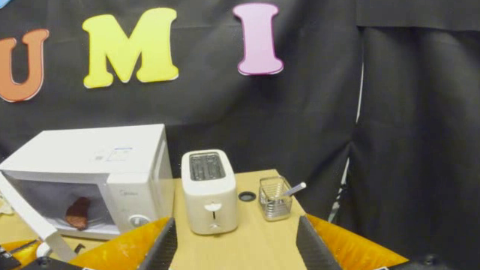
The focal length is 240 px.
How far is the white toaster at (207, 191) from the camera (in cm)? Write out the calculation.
Physical span: about 11.5 cm
Edges: (185, 195), (235, 188)
Span in pixels = sqrt((235 - 185)^2 + (195 - 188)^2) = 50 px
Distance from the camera = focal length * physical span / span in pixels = 240 * 11.5 / 50 = 55.2 cm
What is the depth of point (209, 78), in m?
0.838
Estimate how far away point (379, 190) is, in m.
0.833
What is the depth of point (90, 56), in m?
0.737
